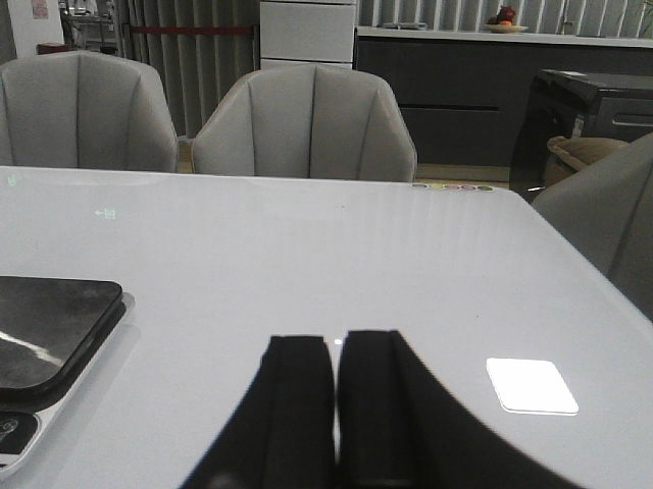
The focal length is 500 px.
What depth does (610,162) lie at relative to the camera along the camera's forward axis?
742mm

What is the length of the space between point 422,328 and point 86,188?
58.4cm

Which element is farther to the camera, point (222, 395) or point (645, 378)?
point (645, 378)

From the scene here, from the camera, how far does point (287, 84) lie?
1.13 metres

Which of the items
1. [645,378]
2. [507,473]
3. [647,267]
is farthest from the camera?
[647,267]

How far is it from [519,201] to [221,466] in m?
0.80

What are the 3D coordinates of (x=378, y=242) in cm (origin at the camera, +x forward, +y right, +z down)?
(63.9, 6.9, 1.3)

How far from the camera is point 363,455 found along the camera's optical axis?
0.08m

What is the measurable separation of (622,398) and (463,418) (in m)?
0.38

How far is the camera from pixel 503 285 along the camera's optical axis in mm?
546

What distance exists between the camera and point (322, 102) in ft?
3.70

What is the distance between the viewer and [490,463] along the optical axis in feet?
0.22

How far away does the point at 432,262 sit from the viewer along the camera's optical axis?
0.59 metres

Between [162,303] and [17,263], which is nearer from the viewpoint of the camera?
[162,303]

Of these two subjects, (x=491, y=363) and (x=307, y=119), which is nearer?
(x=491, y=363)

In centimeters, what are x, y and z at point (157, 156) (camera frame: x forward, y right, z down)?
(104.8, -34.5, -15.9)

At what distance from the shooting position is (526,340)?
45.3cm

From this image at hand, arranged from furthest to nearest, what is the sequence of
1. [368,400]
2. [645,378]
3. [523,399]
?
[645,378], [523,399], [368,400]

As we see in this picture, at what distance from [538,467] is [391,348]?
0.05 meters

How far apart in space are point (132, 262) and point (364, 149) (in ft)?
2.11

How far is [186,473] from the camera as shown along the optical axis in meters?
0.31

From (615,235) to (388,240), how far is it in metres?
0.35

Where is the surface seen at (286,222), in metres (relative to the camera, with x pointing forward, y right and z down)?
(0.688, -0.051, -0.014)
